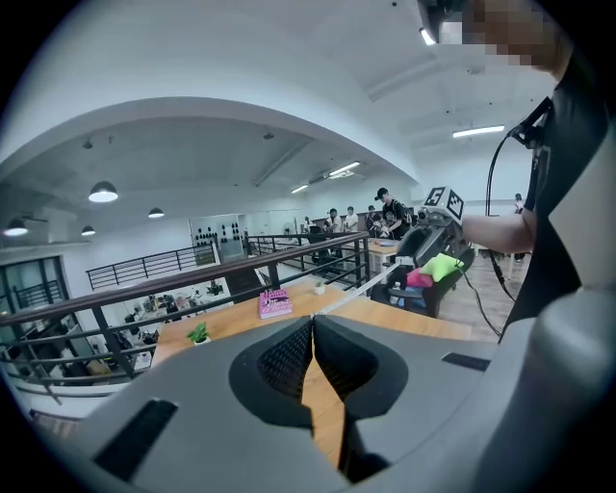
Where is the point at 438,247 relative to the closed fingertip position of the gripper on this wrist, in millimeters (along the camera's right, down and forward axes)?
(259, -48, 133)

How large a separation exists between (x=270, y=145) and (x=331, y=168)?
269.9cm

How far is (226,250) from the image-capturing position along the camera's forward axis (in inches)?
281.97

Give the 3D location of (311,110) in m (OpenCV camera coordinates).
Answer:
(0.020, -1.317, 1.113)

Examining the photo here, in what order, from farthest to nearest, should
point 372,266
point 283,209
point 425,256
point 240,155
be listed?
point 283,209 → point 240,155 → point 372,266 → point 425,256

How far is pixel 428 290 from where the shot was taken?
906 mm

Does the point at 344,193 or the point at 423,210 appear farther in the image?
the point at 344,193

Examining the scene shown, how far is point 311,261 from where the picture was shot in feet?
11.042

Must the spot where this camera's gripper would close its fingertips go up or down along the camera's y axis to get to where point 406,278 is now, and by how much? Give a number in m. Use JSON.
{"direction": "down", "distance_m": 0.226}

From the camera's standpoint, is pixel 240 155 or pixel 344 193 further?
pixel 344 193

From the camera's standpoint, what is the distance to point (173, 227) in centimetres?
452.8

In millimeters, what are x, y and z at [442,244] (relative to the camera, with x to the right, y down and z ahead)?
(279, -3, 243)

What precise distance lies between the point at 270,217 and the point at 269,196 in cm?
85.9

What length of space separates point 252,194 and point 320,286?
238.17 inches

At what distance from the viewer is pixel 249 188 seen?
576.0 cm

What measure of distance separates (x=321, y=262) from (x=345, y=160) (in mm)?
4055

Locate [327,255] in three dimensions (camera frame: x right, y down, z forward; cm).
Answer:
(36.5, 20.4, 285.2)

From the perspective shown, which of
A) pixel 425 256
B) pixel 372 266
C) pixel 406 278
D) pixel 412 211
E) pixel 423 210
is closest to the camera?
pixel 425 256

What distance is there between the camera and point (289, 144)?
349.0 centimetres

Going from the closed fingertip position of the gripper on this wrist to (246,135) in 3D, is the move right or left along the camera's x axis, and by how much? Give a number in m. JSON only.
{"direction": "left", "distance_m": 1.434}

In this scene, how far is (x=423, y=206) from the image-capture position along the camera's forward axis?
0.299m

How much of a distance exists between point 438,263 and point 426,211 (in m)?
0.892

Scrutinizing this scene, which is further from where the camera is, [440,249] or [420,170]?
[420,170]

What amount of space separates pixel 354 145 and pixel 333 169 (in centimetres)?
386.9

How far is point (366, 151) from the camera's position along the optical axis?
178.0 centimetres

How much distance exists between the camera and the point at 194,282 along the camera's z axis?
72.3 centimetres

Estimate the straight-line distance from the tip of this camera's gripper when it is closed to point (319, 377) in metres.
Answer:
0.390
